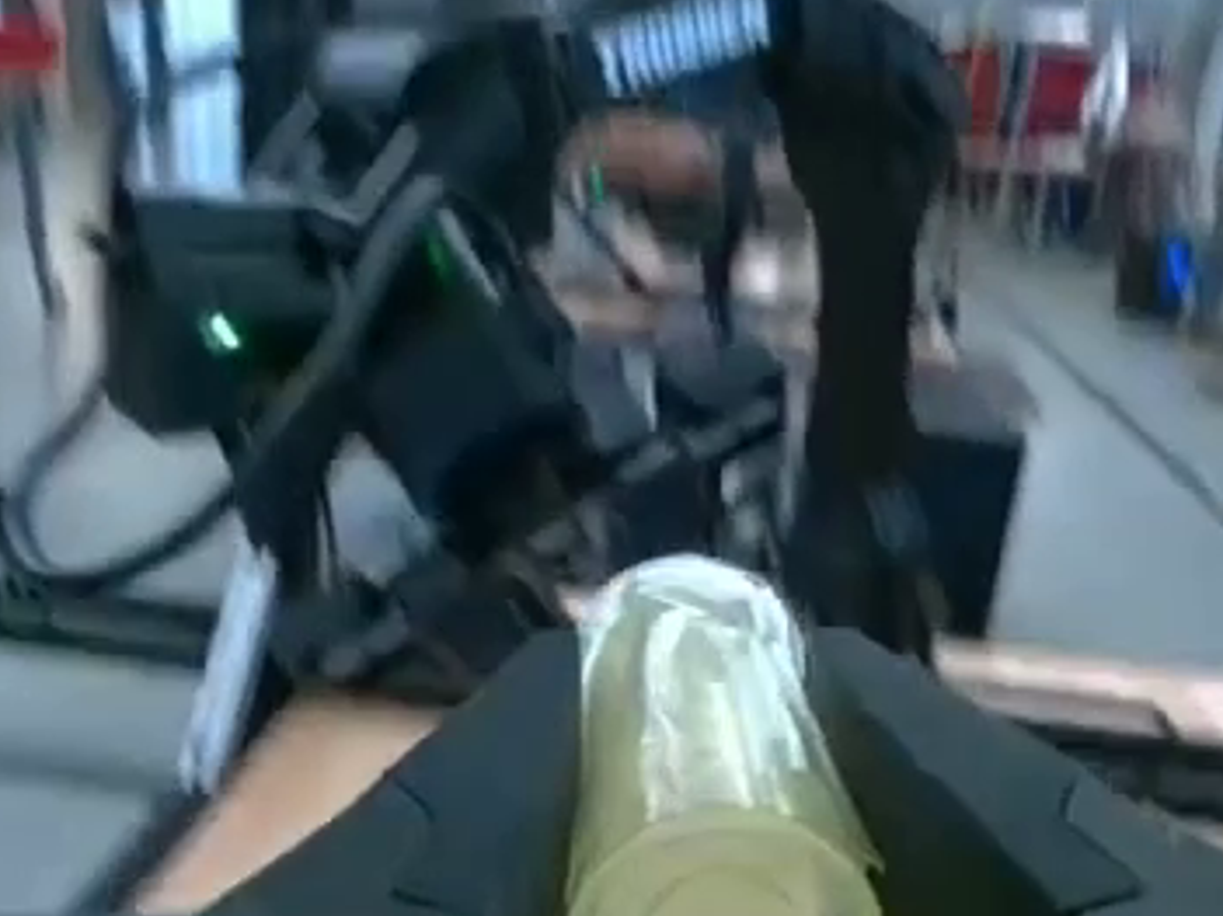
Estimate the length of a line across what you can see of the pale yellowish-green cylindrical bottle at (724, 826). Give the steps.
Real span ≈ 2.1 cm
Edges: (576, 819), (865, 833)
Span in the image = √((865 - 576)² + (833 - 819)²) = 289 px
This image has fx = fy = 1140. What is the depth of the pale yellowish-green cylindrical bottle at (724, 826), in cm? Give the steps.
Depth = focal length × real span / span in the image = 1140 × 2.1 / 289 = 8.3 cm
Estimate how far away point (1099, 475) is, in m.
3.899
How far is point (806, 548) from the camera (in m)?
0.639
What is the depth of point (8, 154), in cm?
447.1
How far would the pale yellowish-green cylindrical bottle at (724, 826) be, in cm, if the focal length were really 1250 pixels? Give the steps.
Depth = focal length × real span / span in the image = 1250 × 2.1 / 289 = 9.1 cm
